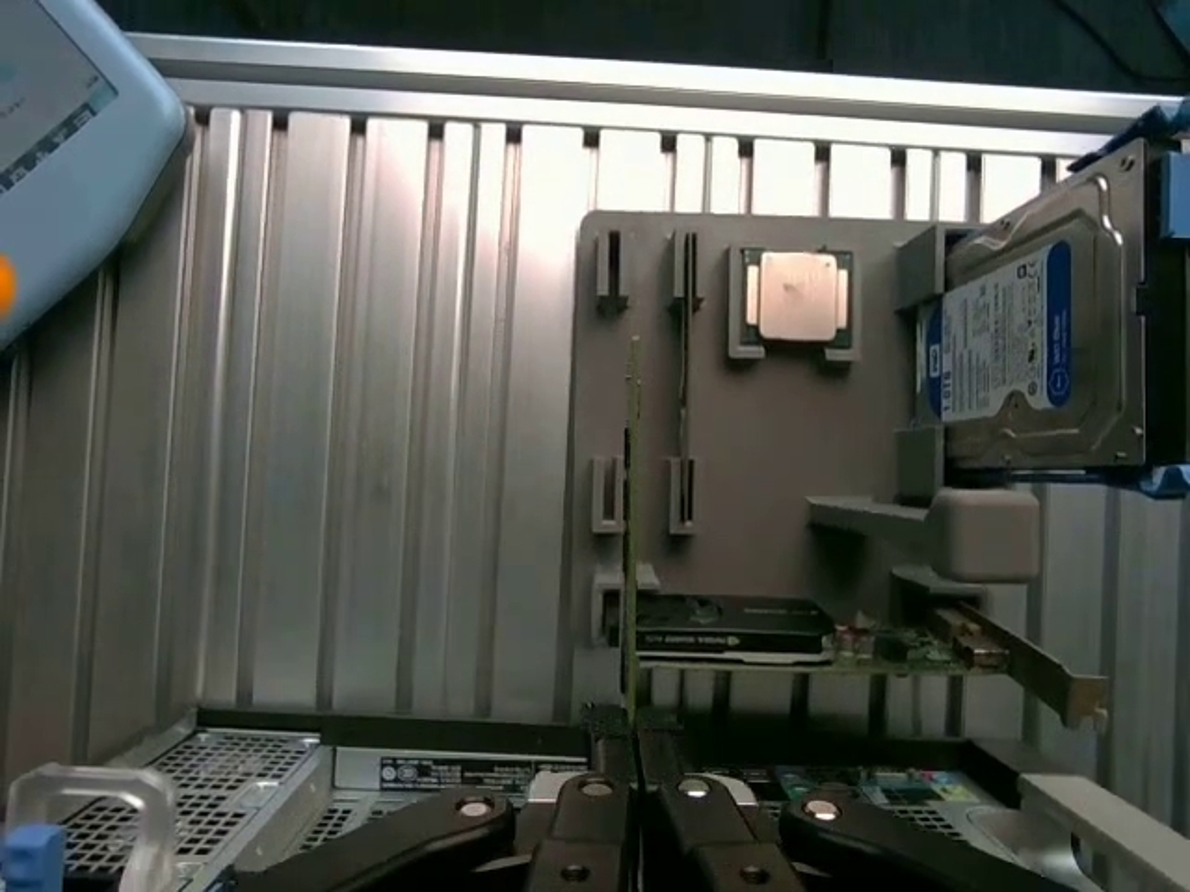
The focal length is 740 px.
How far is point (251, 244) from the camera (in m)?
0.368
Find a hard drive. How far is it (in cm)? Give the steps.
Pixel: (1051, 344)
Opposite edges: (1052, 186), (1052, 469)
Apparent span = 469 - 186 = 283 px
Actual span ≈ 10.1 cm
Depth = focal length · actual span / apparent span = 740 · 10.1 / 283 = 26.4 cm
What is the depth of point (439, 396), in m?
0.367
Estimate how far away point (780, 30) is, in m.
1.251
